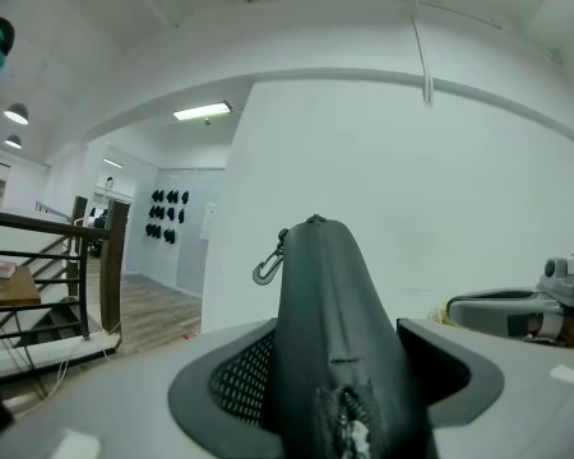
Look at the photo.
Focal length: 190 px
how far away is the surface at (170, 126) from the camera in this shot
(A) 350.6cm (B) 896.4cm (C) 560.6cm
A
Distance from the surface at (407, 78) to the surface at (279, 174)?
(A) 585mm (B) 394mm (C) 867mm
C
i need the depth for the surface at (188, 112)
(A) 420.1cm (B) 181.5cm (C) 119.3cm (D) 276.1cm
D
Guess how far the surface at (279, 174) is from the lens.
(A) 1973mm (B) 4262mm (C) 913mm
C
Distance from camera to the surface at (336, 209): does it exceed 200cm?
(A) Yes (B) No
B
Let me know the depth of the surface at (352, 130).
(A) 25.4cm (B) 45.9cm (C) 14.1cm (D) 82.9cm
D
